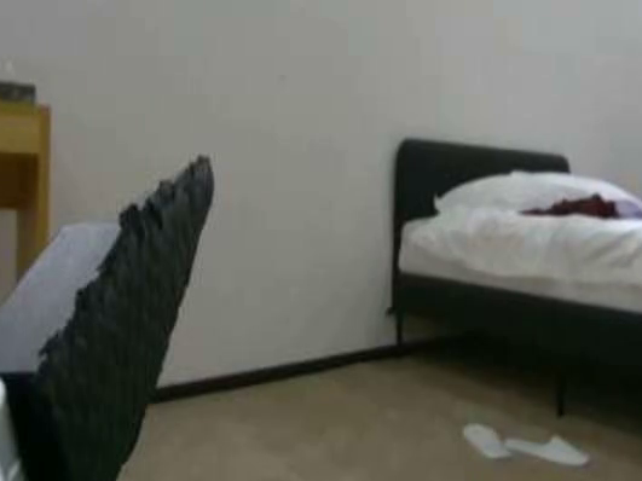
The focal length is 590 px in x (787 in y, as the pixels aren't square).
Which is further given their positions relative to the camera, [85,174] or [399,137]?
[399,137]

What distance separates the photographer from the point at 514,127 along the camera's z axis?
324.3 centimetres

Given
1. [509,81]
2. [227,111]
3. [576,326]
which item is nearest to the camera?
[576,326]

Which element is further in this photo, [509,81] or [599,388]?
[509,81]

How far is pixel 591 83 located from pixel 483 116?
1.055 meters

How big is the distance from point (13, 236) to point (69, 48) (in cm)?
49.7

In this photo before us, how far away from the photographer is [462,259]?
245.9cm

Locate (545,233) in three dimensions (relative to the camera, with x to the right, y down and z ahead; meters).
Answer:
(0.851, -0.017, 2.139)

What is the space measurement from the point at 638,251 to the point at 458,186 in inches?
46.71

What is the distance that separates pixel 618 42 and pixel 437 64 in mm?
1692

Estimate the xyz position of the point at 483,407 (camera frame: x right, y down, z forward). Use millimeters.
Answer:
(605, 464, 2161)

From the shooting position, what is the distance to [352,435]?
1975 millimetres

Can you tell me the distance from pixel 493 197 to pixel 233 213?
118.4 centimetres

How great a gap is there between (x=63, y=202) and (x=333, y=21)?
1.212 metres

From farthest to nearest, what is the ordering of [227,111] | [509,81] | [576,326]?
1. [509,81]
2. [227,111]
3. [576,326]

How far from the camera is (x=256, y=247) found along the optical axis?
2492mm

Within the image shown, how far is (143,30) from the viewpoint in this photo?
2.220 meters

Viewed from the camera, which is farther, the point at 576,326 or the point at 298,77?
the point at 298,77

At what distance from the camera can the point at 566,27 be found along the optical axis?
3.450 m

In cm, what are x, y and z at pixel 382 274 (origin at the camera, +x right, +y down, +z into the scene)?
(30.4, 12.0, 281.9)

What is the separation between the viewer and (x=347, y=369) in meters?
2.707

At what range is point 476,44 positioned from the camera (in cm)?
306.5

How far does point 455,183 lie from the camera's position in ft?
9.688
